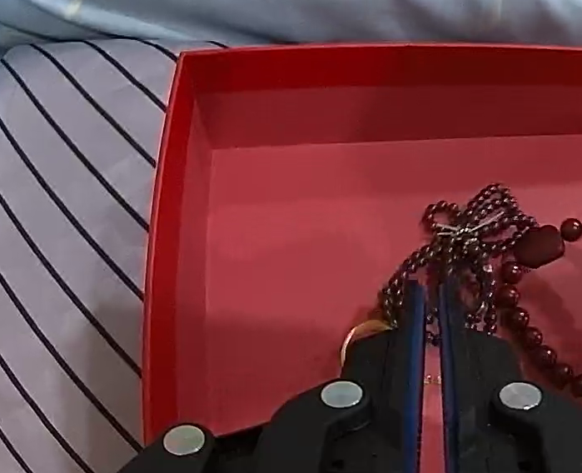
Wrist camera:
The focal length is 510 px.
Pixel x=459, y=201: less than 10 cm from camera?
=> No
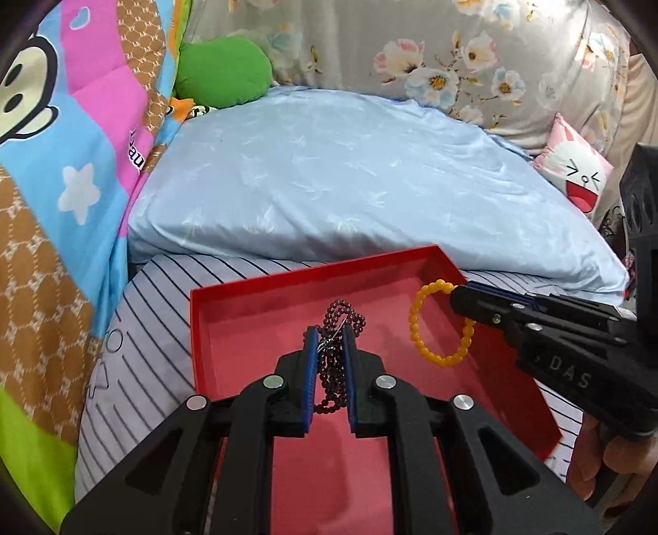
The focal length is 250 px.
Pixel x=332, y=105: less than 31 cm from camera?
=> No
